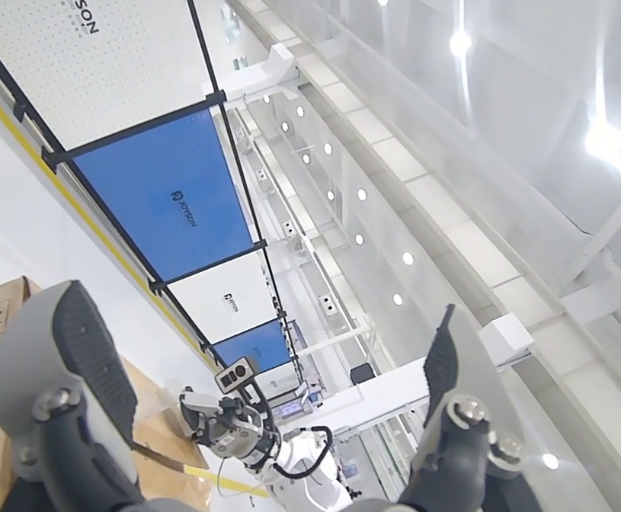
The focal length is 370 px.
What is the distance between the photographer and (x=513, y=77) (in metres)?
5.07

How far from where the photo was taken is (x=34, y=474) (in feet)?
0.22

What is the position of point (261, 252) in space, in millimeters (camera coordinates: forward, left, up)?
(3355, 444, 32)

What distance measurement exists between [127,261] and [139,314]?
0.44 meters

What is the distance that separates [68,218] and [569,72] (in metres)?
5.25

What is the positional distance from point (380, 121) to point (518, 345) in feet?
14.89

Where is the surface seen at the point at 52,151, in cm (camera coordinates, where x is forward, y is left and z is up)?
(207.0, 156.0, 64.8)

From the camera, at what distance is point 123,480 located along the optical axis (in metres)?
0.07

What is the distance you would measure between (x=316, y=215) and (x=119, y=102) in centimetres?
628.5

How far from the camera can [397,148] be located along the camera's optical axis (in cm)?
690.1

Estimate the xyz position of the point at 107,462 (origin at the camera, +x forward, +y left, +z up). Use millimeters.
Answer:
(67, 42, -43)

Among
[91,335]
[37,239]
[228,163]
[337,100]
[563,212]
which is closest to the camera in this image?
[91,335]

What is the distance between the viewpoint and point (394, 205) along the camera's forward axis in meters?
6.91

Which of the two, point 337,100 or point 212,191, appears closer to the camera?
point 212,191

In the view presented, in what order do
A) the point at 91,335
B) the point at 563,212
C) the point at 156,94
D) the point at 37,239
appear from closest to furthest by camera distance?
the point at 91,335 → the point at 37,239 → the point at 156,94 → the point at 563,212

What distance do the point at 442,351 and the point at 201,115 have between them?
249.2 cm

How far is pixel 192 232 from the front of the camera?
2878 millimetres

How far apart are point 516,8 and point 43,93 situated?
16.895 ft

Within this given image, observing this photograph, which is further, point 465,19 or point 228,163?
point 465,19

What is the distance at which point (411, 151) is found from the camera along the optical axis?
682.9 cm

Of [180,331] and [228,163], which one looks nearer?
[228,163]

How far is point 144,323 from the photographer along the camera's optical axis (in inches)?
103.27

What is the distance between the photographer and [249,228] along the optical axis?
3.12 meters
